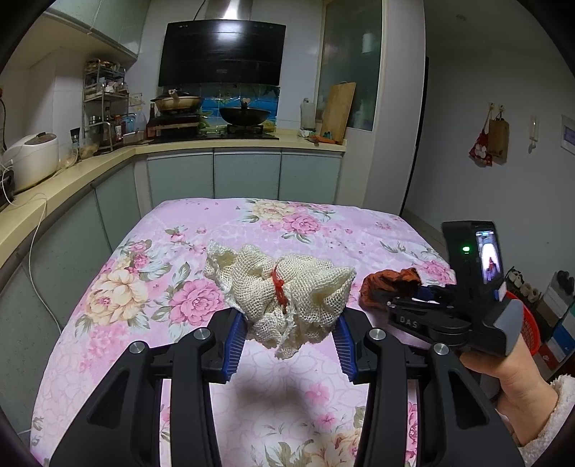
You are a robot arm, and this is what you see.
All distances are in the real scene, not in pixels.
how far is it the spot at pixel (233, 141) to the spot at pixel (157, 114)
Approx. 68.1cm.

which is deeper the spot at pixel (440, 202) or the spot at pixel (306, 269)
The spot at pixel (440, 202).

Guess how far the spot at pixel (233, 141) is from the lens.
Approx. 103.2cm.

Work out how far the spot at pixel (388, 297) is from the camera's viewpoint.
Approx. 22.7cm.

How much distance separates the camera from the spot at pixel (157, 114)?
Approx. 112.2cm.

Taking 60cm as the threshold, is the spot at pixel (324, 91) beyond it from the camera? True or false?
True.

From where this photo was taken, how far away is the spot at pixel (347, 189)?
Approx. 125.7cm.

